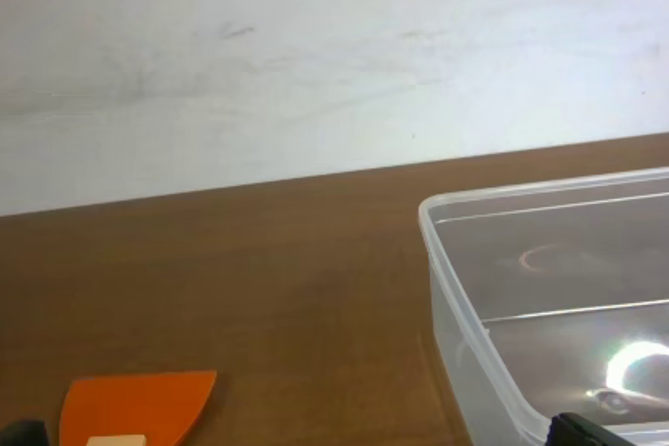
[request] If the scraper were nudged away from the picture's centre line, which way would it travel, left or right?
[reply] Left
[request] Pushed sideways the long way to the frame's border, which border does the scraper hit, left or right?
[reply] Right
